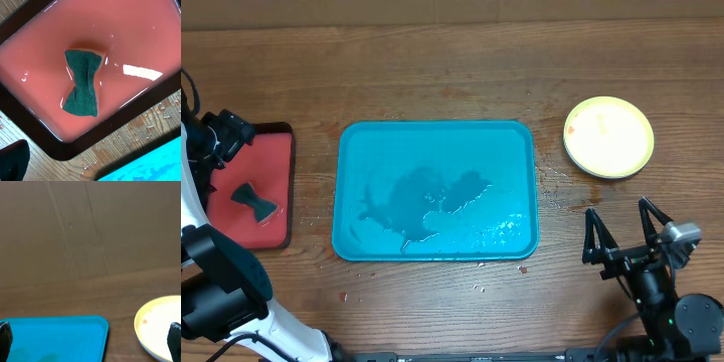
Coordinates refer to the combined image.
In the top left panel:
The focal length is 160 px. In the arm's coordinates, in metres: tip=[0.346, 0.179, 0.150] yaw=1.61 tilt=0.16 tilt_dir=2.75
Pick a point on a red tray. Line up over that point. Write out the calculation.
Red tray: pixel (148, 35)
Going straight down, the gripper lands at: (101, 82)
Offset right in the picture: about 0.064 m
Offset up in the picture: about 0.067 m
Picture right, in the arm's axes = (cos(yaw), sin(yaw)) = (cos(1.61), sin(1.61)) = (-0.039, 0.999)
Picture up, in the arm's axes = (-sin(yaw), cos(yaw)) = (-0.999, -0.039)
Move = offset right * picture right + offset up * picture up = 0.064 * (-0.039, 0.999) + 0.067 * (-0.999, -0.039) = (-0.069, 0.061) m
Target = tip + move = (0.346, 0.179) + (-0.069, 0.061) = (0.277, 0.240) m
Distance to move = sqrt((-0.069)^2 + 0.061^2) = 0.092 m
Lined up to begin with (within 0.02 m)? 0.092 >= 0.02, so no
